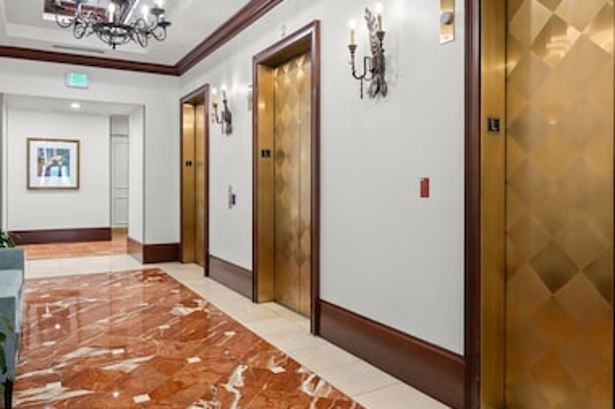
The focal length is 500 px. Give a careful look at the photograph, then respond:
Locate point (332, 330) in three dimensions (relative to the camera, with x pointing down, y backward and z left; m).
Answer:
(1.00, -4.02, -0.20)

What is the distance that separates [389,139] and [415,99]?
1.15 ft

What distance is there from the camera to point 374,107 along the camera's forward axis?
137 inches

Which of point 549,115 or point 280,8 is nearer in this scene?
point 549,115

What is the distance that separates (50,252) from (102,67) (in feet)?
12.6

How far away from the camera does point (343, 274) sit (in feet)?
12.7

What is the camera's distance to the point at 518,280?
276cm

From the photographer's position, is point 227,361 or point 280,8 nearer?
point 227,361

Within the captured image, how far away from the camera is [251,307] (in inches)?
202

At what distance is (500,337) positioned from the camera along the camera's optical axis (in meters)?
2.83

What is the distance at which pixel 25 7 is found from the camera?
5720mm

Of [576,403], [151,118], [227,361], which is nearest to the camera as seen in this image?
[576,403]

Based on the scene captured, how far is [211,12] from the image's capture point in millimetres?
5319

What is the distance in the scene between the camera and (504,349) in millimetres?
2846

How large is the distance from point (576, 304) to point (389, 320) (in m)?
1.23

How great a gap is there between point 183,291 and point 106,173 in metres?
6.40

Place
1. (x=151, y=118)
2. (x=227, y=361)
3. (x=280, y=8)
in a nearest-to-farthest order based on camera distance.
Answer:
(x=227, y=361) → (x=280, y=8) → (x=151, y=118)

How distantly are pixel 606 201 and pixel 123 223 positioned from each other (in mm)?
10971

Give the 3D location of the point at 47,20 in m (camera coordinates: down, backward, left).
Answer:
(-2.38, -6.19, 3.35)

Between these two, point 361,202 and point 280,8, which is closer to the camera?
point 361,202

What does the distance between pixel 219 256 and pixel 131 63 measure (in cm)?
344

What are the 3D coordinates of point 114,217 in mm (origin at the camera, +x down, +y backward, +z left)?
(280, -11406, 4483)

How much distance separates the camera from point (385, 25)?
10.9ft
